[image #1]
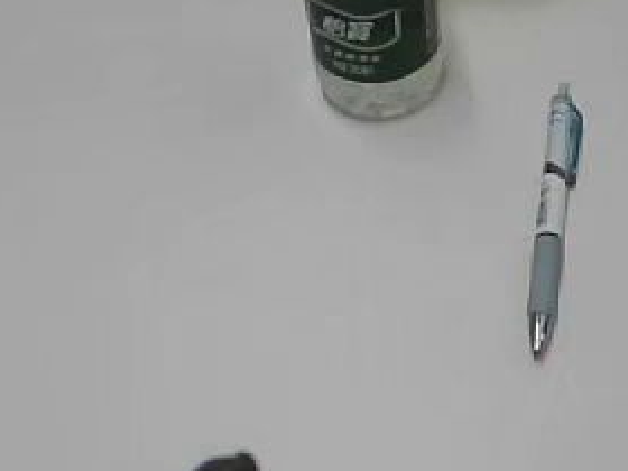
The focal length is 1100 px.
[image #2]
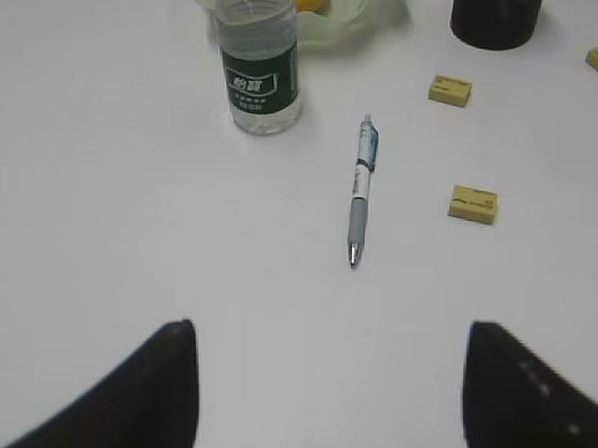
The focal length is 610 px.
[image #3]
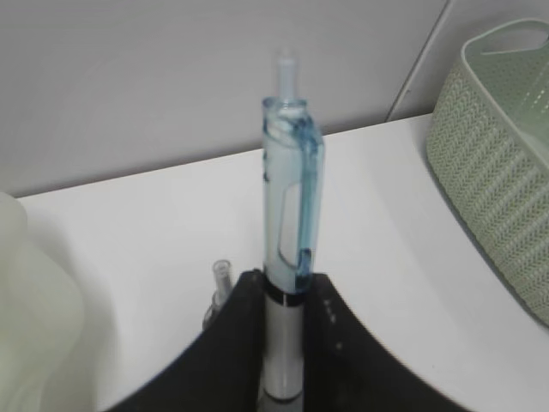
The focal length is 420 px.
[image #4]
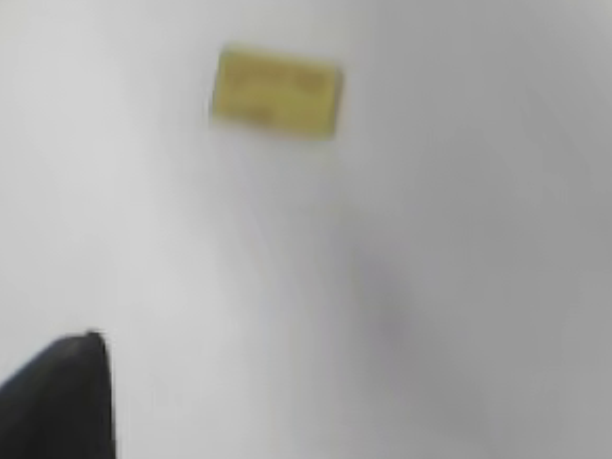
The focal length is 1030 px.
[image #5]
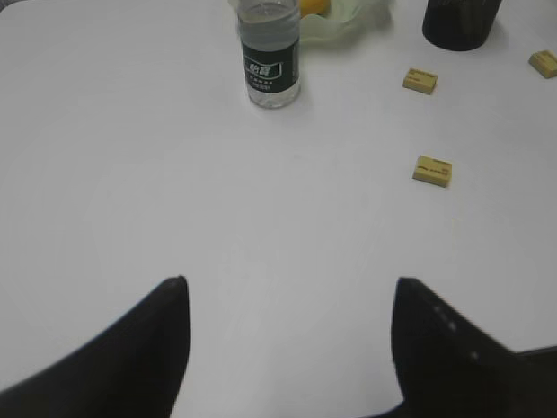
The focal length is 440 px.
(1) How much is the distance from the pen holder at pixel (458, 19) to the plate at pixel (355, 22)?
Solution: 116 millimetres.
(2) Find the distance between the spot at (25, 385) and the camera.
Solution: 73 millimetres.
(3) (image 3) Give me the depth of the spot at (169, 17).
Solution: 208 millimetres.
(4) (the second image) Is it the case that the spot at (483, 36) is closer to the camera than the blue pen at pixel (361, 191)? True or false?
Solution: False.
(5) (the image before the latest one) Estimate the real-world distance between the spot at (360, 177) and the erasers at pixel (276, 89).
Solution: 35 millimetres.
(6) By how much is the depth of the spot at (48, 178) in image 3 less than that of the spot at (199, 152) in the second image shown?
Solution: 231 millimetres.
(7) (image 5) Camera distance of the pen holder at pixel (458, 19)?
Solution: 487 millimetres.
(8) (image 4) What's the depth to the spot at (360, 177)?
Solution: 284 millimetres.
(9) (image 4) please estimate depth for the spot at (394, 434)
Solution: 295 millimetres.
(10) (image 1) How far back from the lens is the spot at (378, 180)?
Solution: 482 millimetres.
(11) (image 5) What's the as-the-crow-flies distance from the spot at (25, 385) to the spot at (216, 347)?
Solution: 277 millimetres.
